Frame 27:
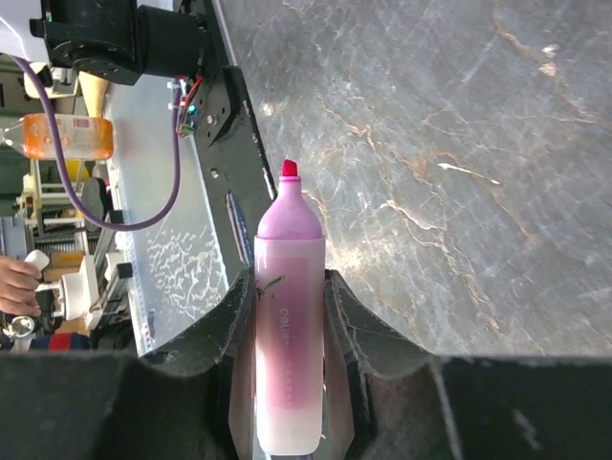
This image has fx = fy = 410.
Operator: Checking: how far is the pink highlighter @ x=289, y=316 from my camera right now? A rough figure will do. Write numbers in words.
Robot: Thirteen centimetres
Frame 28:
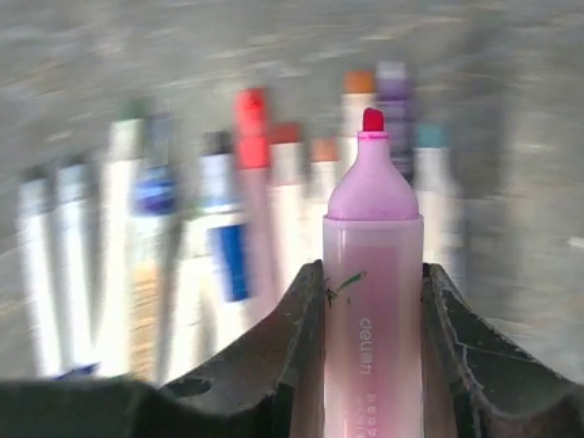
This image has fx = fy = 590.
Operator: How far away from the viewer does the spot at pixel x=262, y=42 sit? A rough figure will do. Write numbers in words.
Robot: Nineteen centimetres
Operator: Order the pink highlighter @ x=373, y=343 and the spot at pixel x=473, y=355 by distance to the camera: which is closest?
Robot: The spot at pixel x=473, y=355
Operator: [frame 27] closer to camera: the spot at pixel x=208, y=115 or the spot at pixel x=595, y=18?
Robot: The spot at pixel x=595, y=18
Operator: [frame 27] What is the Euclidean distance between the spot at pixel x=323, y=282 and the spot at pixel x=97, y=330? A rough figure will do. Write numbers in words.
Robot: One hundred five centimetres
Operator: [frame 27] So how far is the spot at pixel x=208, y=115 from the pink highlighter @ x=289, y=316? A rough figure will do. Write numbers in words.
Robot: Thirty-three centimetres
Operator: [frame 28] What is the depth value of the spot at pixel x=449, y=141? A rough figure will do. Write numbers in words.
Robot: Nineteen centimetres
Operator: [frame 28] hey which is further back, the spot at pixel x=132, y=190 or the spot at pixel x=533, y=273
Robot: The spot at pixel x=132, y=190
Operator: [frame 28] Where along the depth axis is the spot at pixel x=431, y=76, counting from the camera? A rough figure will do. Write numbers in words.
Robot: Eighteen centimetres
